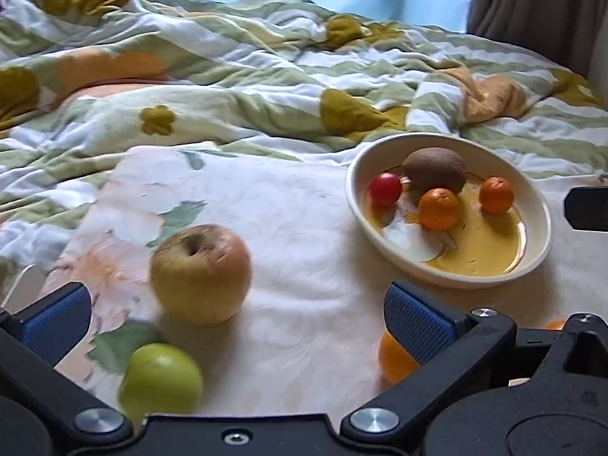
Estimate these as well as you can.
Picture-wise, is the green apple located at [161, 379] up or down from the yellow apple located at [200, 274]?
down
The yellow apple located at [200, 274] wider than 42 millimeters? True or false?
true
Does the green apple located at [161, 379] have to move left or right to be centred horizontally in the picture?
right
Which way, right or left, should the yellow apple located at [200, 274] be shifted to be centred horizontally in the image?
right
